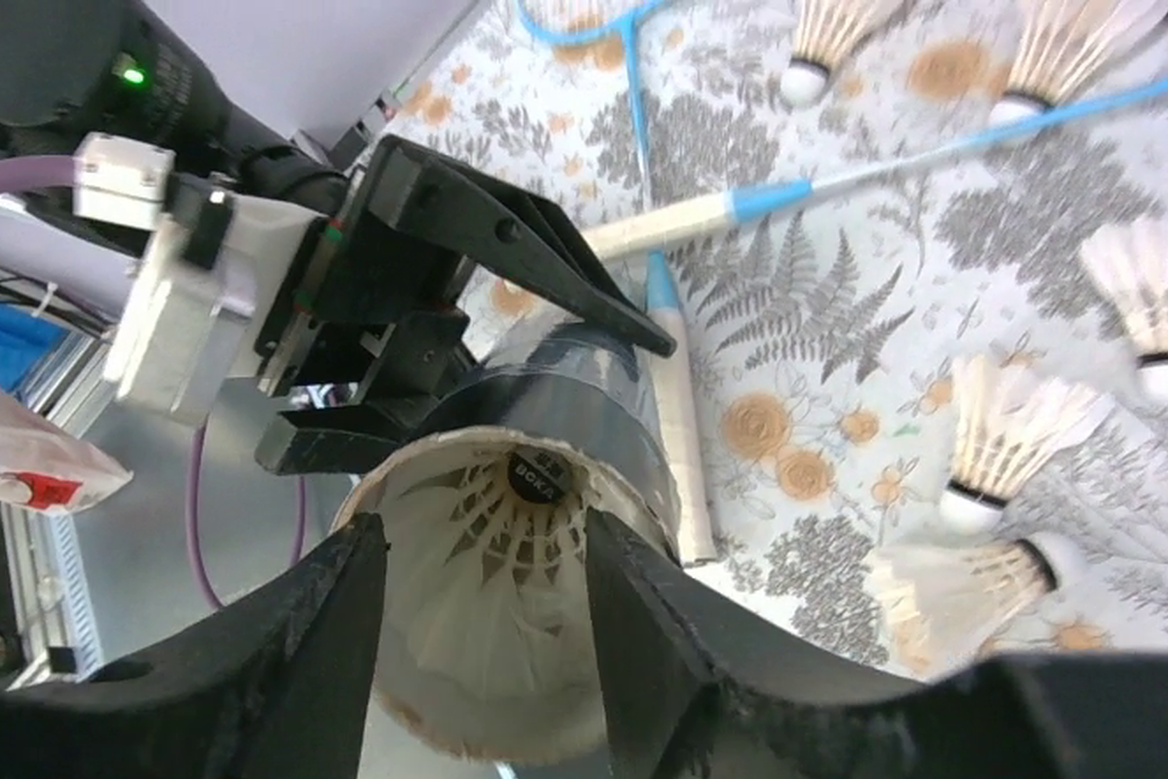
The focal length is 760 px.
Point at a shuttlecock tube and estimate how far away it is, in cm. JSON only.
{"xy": [555, 409], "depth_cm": 14.8}
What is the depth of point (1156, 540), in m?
0.336
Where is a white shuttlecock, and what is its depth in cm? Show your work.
Position in the image: (1153, 259)
Endpoints: (1153, 219), (1153, 400)
Size in pixels = 400 - 219 = 181 px
Actual size ≈ 8.0 cm
Depth = focal length · actual size / size in pixels = 760 · 8.0 / 181 = 33.6 cm
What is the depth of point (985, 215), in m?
0.411
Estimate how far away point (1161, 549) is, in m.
0.334
